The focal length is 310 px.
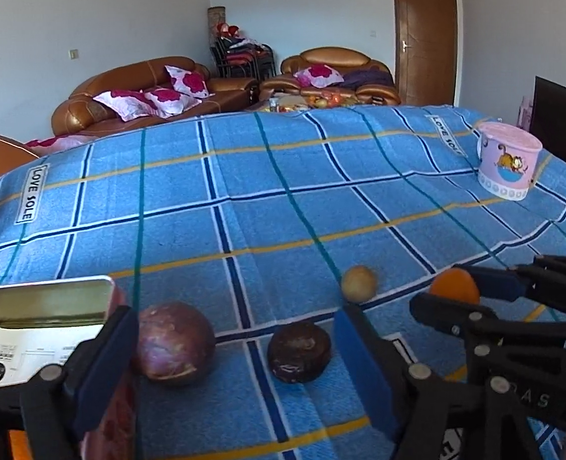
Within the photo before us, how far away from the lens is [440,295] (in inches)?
6.12

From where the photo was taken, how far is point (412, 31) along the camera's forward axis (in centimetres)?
319.1

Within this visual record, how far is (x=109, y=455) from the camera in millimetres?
92

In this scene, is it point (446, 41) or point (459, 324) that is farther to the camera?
point (446, 41)

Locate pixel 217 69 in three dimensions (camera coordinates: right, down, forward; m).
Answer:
(-0.821, -2.167, 3.651)

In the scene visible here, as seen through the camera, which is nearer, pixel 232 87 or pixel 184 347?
pixel 184 347

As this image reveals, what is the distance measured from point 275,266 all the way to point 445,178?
28.8 cm

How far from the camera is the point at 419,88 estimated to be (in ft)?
11.791

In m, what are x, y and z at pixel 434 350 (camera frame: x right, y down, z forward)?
(0.103, 0.078, 0.175)

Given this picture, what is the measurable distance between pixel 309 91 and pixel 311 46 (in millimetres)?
1295

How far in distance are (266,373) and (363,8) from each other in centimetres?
436.1

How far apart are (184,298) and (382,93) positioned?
129.99 inches

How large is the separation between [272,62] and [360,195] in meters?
4.060

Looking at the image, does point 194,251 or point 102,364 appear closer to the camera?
point 102,364

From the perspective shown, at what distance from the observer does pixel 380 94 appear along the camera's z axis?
2923 mm

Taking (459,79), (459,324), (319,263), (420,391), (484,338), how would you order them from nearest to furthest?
(420,391), (484,338), (459,324), (319,263), (459,79)

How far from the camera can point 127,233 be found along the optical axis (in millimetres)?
268

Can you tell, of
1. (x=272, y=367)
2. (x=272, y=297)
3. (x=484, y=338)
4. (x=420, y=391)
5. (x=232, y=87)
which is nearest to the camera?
(x=420, y=391)

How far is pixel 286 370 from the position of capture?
15.0 centimetres

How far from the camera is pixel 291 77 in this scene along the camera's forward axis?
3214 millimetres

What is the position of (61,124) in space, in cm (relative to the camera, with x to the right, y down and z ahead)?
(-163.5, -81.6, 177.2)

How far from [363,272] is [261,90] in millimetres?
3386

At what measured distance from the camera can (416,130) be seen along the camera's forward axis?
43.1cm
